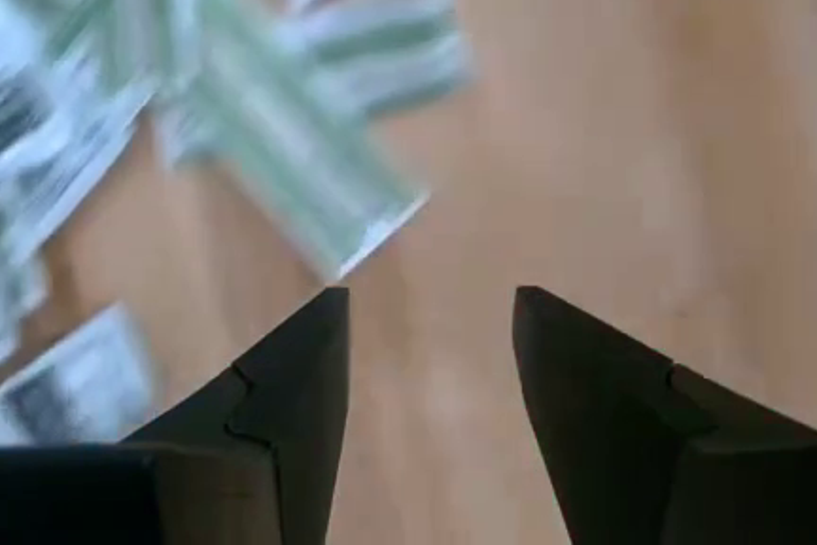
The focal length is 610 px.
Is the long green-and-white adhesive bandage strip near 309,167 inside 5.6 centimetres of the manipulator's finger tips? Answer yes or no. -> No.
